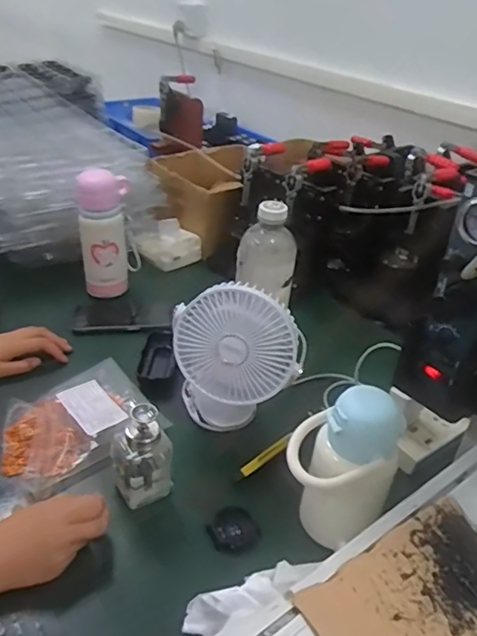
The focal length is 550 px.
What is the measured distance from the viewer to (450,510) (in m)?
0.46

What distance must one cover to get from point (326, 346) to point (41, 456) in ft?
1.75

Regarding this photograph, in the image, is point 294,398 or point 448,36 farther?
point 448,36

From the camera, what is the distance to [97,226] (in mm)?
874

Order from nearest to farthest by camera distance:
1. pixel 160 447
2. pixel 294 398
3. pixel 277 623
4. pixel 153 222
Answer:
pixel 277 623 → pixel 160 447 → pixel 294 398 → pixel 153 222

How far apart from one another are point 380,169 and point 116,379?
25.43 inches

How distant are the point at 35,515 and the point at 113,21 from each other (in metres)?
2.10

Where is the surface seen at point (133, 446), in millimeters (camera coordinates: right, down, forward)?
(-112, 136, 581)

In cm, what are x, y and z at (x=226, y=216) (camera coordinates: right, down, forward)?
(-2.3, -19.4, 104.4)

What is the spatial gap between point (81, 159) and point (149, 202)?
0.15 m

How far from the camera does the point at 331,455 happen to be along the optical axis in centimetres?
56.5

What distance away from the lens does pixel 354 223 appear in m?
1.06

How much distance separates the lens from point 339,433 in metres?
0.52

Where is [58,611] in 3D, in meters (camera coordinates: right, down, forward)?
(-0.170, 0.277, 0.520)

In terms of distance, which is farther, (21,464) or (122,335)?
(122,335)

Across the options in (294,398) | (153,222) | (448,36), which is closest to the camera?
(294,398)

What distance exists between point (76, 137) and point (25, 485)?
70.2 centimetres

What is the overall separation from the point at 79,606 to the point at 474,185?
53.4cm

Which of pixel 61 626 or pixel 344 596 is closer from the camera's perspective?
pixel 344 596

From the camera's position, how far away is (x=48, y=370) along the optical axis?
0.78 meters

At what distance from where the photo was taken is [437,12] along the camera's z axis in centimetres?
166.8

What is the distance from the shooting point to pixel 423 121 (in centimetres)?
155.2

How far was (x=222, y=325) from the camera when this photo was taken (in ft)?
2.15
